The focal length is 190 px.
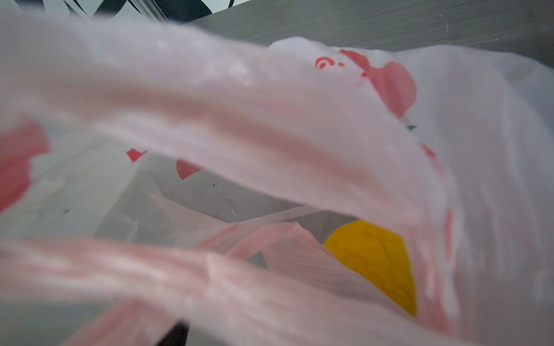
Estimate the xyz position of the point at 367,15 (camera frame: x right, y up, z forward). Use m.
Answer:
(0.143, 0.207, 0.269)

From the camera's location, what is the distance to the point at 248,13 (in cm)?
39.5

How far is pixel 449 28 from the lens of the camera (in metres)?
0.214

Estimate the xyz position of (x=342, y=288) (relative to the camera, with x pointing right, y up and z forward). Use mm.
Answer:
(32, -45, 81)

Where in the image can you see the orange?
[374, 260]

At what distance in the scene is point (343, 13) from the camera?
0.949 feet

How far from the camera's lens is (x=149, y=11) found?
0.507 m

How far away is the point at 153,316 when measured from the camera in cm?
9.5

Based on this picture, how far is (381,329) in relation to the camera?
0.061 metres

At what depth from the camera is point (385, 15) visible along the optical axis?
10.14 inches

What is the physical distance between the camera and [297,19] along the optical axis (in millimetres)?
328
